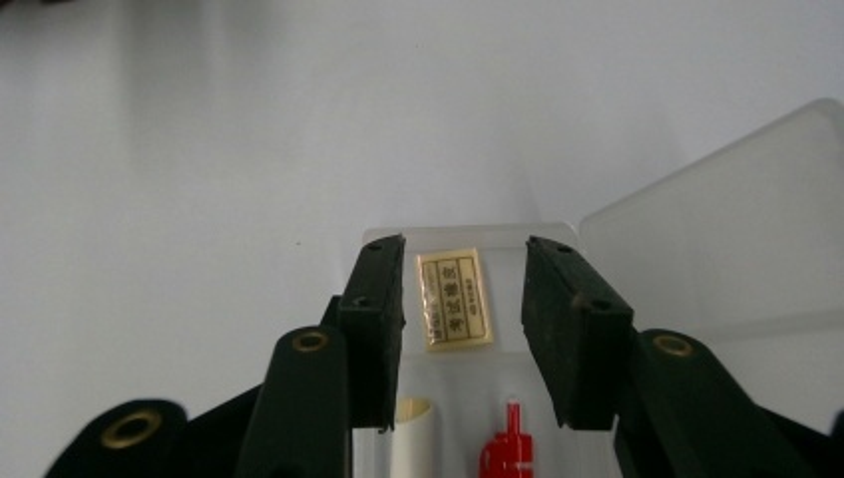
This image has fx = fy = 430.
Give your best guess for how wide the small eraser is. 1.9 centimetres
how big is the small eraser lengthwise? 3.1 centimetres
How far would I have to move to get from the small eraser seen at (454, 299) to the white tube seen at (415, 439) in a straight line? 4.4 centimetres
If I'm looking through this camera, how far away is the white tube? 13.1 centimetres
